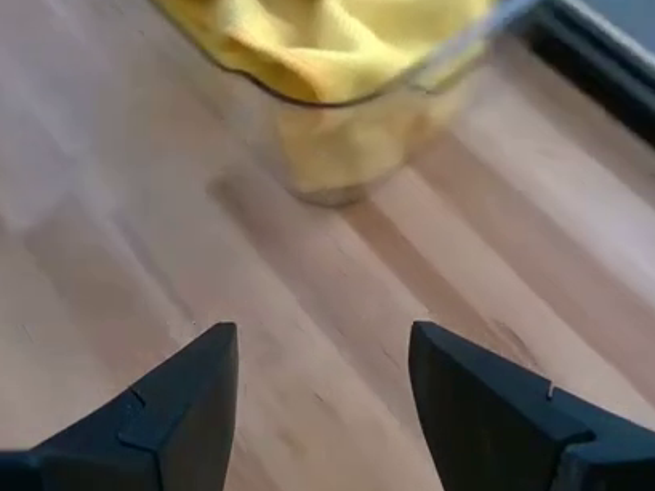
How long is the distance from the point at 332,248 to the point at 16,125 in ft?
0.64

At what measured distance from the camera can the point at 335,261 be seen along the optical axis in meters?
0.26

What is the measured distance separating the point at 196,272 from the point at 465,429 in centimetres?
19.3

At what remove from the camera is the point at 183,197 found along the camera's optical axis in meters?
0.27

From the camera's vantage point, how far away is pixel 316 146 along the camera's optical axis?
0.670 ft

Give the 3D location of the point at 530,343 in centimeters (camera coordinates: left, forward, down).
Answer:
(-9.2, 24.5, 4.5)

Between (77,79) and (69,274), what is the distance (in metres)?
0.12

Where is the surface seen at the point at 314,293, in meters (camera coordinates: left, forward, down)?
(0.007, 0.251, 0.023)

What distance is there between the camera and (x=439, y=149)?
277 millimetres

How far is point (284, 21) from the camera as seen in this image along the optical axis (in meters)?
0.19

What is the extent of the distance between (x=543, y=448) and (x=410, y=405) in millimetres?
178

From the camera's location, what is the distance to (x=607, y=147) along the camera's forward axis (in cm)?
27.8

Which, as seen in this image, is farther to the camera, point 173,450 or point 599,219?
point 599,219

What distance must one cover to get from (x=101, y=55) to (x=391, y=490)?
0.922 ft

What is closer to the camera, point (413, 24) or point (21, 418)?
point (413, 24)

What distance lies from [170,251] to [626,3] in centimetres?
28.5

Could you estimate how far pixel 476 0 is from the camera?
0.666 ft

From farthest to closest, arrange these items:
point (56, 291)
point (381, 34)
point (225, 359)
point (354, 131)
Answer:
point (56, 291)
point (354, 131)
point (381, 34)
point (225, 359)

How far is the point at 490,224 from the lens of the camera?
0.26 metres

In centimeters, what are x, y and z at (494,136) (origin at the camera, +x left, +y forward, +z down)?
(-8.6, 28.0, -5.7)

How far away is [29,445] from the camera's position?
0.23 meters

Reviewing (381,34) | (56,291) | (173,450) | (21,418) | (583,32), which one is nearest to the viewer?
(173,450)

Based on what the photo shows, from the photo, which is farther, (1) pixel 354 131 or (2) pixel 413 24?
(1) pixel 354 131
